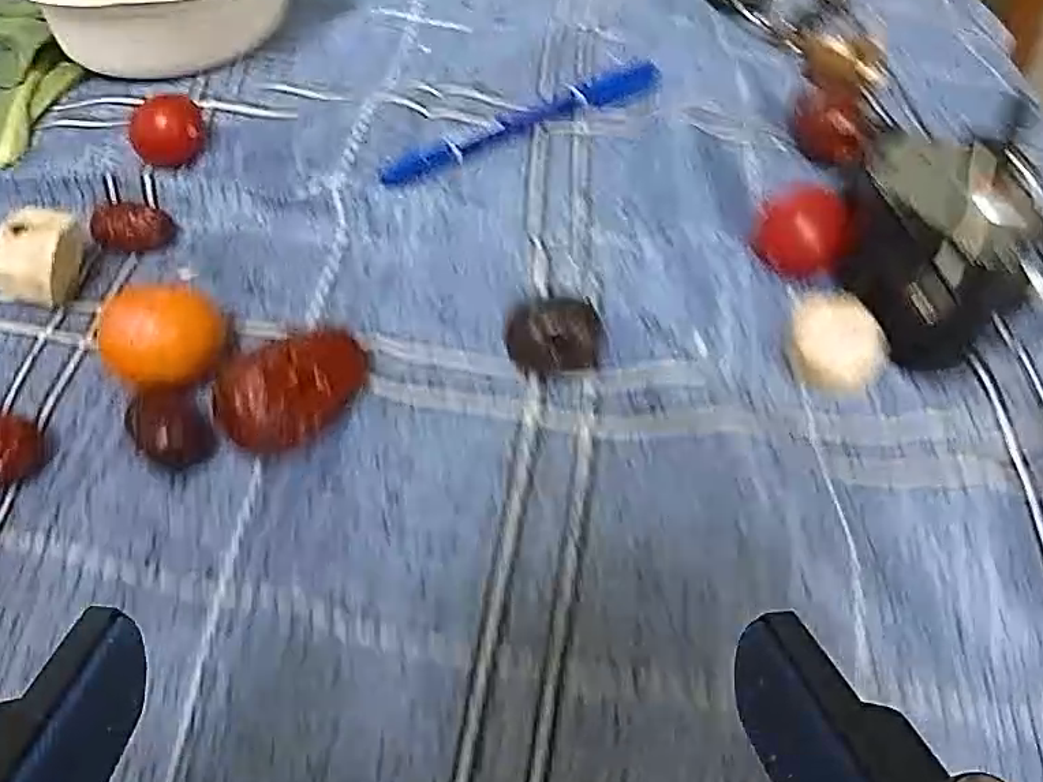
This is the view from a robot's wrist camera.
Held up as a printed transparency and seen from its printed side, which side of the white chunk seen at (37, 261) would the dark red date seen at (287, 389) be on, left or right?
Right
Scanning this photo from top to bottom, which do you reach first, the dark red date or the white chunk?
The white chunk
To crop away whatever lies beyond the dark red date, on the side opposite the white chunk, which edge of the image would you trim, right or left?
Right
